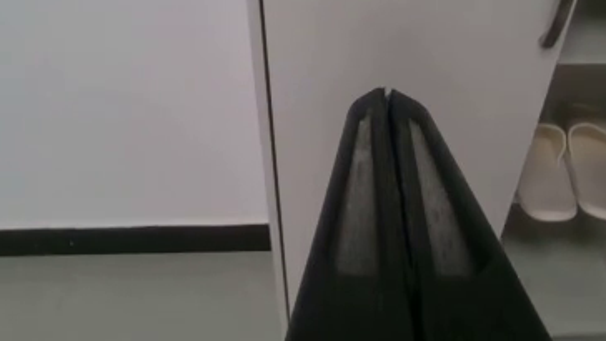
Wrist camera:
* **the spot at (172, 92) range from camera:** 746 millimeters.
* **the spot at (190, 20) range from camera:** 670 millimeters.
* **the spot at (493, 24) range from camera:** 384 millimeters.
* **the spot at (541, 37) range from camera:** 394 millimeters.
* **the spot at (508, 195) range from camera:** 518 millimeters.
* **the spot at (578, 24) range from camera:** 523 millimeters.
